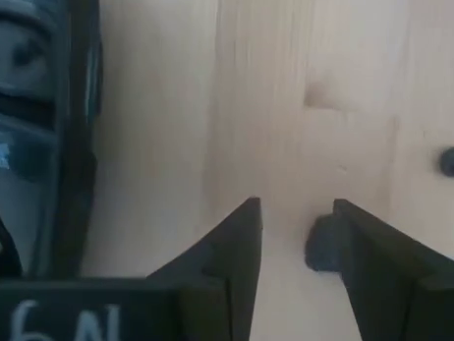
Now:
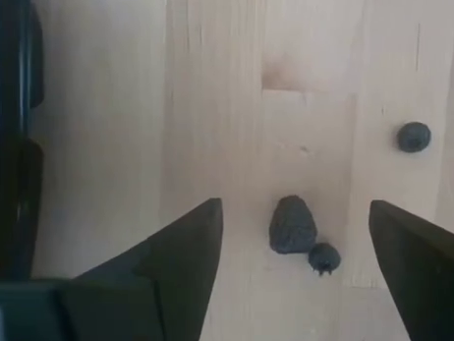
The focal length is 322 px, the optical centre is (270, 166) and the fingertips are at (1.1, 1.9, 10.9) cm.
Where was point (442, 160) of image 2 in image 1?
out of view
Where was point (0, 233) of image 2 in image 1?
[62, 235]
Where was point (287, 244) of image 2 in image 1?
[322, 261]
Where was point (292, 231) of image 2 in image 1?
[327, 249]
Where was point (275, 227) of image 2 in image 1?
[311, 244]
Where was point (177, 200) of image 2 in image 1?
[218, 207]
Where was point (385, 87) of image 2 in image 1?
[428, 111]
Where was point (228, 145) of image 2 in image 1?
[268, 160]
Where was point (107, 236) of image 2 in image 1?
[151, 240]
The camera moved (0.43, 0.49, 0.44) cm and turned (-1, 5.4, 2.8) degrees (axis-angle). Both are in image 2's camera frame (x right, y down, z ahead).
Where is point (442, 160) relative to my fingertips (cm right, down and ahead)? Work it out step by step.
Match in image 1: out of view, so can't triangulate
Depth by eye ≈ 16.0 cm
Right of the camera = (x - centre x) * depth / focal length = (442 - 270) * 16.0 / 322 = 8.5 cm
Down from the camera = (y - centre y) * depth / focal length = (160 - 166) * 16.0 / 322 = -0.3 cm
Offset = (right, down, depth) - fingertips = (8.5, -0.3, 16.0) - (1.1, 1.9, 10.9) = (7.4, -2.2, 5.1) cm
Is that point where the fingertips would close? no
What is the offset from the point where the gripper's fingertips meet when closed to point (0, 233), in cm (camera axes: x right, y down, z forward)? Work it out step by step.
Match in image 1: (62, 235)
Lens distortion: small
Corrected for the turn = (62, 235) rotated by (1, -5.4, -2.8) degrees = (21, 245)
Parallax in x = 21 - 0 = 21 px
Pixels from centre = 21 - 270 = -249 px
Depth = (focal length * move right - pixels from centre * move ahead) / parallax = (322 * 0.43 - (-249) * 0.44) / 21 = (138.46 - (-109.56)) / 21 = 248.02 / 21 = 11.8 cm
Right of the camera = (x - centre x) * depth / focal length = (0 - 270) * 11.8 / 322 = -9.9 cm
Down from the camera = (y - centre y) * depth / focal length = (233 - 166) * 11.8 / 322 = 2.5 cm
Offset = (right, down, depth) - fingertips = (-9.9, 2.5, 11.8) - (1.1, 1.9, 10.9) = (-11.0, 0.6, 0.9) cm
Is that point where the fingertips would close? no
